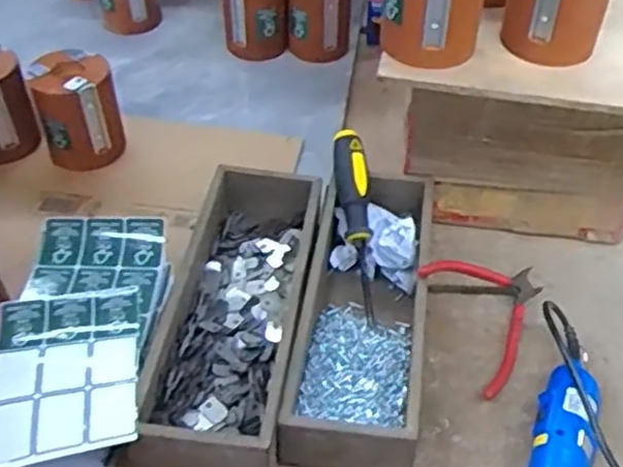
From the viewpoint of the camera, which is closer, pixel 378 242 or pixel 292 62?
pixel 378 242

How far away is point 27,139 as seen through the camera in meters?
0.80

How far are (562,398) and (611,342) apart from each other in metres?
0.11

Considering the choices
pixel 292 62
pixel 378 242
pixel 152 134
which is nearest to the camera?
pixel 378 242

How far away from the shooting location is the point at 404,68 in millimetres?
570

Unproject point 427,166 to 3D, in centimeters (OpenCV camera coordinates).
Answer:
(11.3, -6.5, 70.4)

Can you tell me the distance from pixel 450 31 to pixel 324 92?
32.4 centimetres

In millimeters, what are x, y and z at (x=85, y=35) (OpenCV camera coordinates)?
(-292, -256, 957)

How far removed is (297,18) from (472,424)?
54.8 cm

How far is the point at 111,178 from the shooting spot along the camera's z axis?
2.536ft

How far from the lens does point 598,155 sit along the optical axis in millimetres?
638

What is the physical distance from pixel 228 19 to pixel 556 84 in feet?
1.62

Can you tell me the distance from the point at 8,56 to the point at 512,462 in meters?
0.61

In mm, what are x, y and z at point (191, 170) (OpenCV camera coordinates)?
(-119, -63, 734)

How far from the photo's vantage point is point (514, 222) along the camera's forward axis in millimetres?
720

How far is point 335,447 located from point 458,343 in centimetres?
16.4

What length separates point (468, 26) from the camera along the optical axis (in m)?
0.56

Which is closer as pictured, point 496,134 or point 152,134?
point 496,134

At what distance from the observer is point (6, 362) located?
0.54 m

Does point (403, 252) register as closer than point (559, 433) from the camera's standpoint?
No

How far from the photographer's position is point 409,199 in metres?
0.71

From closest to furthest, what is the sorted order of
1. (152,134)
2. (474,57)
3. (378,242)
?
(474,57) < (378,242) < (152,134)

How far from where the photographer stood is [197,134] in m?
0.79
